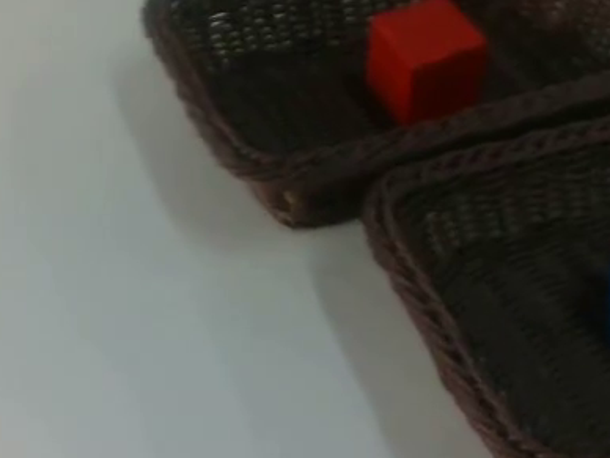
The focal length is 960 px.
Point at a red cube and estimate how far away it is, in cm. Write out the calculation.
Location: (426, 57)
Edges: (367, 77), (486, 41)
Apparent size = √((486 - 367)² + (77 - 41)²) = 124 px
Actual size ≈ 7.3 cm
Distance from the camera = focal length × actual size / apparent size = 960 × 7.3 / 124 = 56.5 cm
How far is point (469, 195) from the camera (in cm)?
49.3
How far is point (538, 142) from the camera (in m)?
0.49
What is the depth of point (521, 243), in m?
0.51
